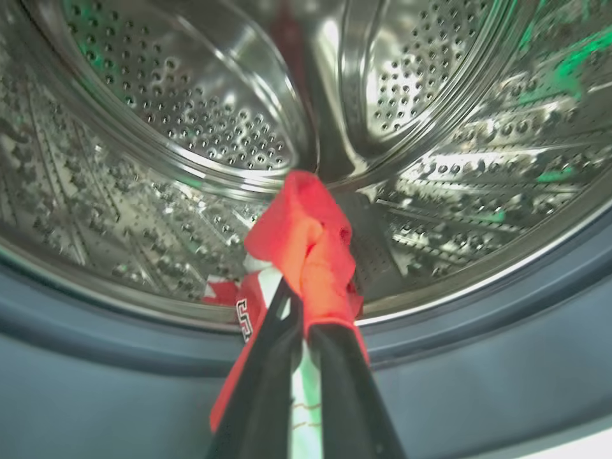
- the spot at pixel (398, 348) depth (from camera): 20 centimetres
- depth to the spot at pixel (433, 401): 17 centimetres
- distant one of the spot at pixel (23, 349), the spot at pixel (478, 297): The spot at pixel (478, 297)
